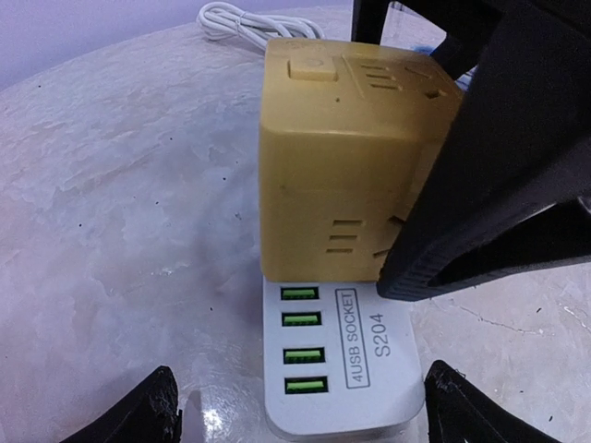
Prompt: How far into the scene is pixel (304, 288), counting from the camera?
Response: 4.1 in

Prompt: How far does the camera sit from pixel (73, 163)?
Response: 7.6 in

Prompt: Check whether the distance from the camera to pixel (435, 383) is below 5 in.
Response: yes

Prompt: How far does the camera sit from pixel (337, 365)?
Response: 3.5 in

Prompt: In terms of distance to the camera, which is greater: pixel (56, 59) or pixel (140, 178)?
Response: pixel (56, 59)

